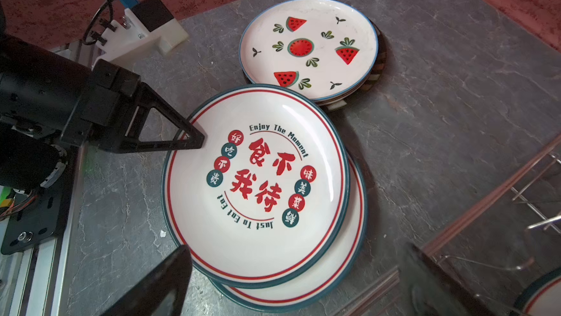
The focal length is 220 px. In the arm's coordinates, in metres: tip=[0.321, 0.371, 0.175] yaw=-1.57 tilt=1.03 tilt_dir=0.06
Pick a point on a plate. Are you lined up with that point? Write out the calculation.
Plate: pixel (255, 193)
Spot straight below the gripper: (304, 270)
Offset right in the picture ≈ -0.053 m
Offset up in the picture ≈ 0.072 m
Picture right, in the arm's axes = (cos(yaw), sin(yaw)) = (cos(-1.57), sin(-1.57)) = (0.001, -1.000)
Picture up, in the arm's axes = (-sin(yaw), cos(yaw)) = (1.000, 0.001)
Move = offset right × picture right + offset up × picture up = -0.053 × (0.001, -1.000) + 0.072 × (1.000, 0.001) = (0.072, 0.053) m
Target = tip + move = (0.321, 0.371) + (0.072, 0.053) = (0.393, 0.424) m
Distance to move = √(0.072² + 0.053²) = 0.089 m
Lined up (within 0.02 m)? 0.089 ≥ 0.02, so no
